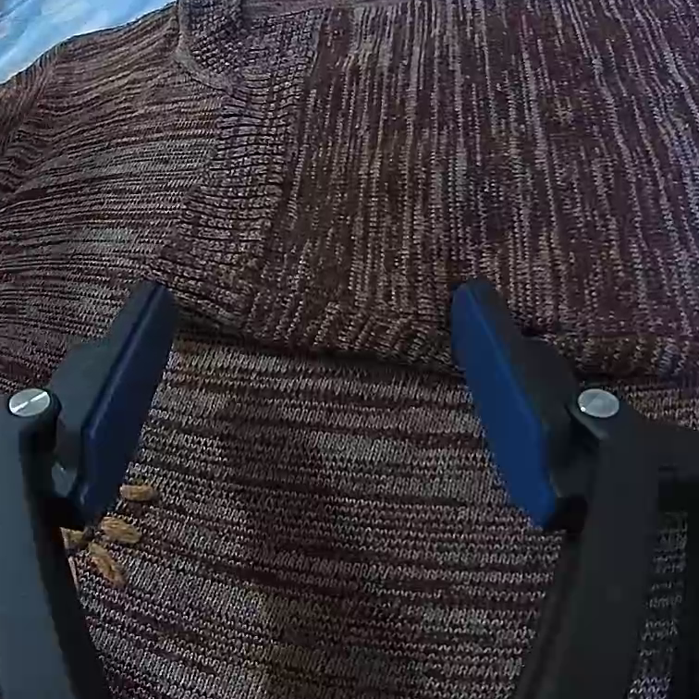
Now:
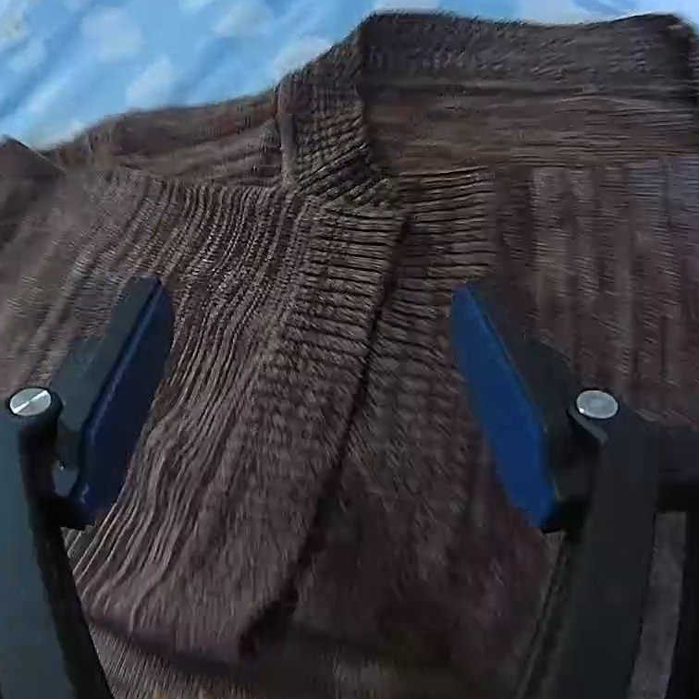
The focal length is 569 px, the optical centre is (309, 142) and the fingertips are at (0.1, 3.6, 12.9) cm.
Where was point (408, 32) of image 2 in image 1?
out of view
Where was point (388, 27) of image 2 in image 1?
out of view
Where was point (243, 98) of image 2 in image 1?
[154, 11]
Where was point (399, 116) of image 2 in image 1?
[268, 1]
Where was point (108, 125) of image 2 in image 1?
[55, 48]
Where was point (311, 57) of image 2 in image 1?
out of view
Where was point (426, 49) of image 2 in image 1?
out of view
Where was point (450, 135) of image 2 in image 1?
[305, 4]
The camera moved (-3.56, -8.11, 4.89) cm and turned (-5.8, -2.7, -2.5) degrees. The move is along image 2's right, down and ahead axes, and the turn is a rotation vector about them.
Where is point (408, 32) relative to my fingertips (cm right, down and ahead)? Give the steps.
Same point in image 1: out of view, so can't triangulate
Depth by eye ≈ 20.6 cm
Right of the camera ≈ 3.7 cm
Down from the camera ≈ -4.1 cm
From the fingertips = (right, down, depth) − fingertips = (3.7, -4.1, 20.6) − (0.1, 3.6, 12.9) = (3.6, -7.7, 7.7) cm
Is that point where the fingertips would close? no
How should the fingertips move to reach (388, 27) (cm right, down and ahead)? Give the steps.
Same point in image 1: out of view, so can't triangulate
Depth by eye ≈ 20.7 cm
Right of the camera = (x − centre x) × depth ÷ focal length = (388 − 309) × 20.7 ÷ 569 = 2.9 cm
Down from the camera = (y − centre y) × depth ÷ focal length = (27 − 142) × 20.7 ÷ 569 = -4.2 cm
From the fingertips = (right, down, depth) − fingertips = (2.9, -4.2, 20.7) − (0.1, 3.6, 12.9) = (2.8, -7.8, 7.8) cm
Is that point where the fingertips would close? no
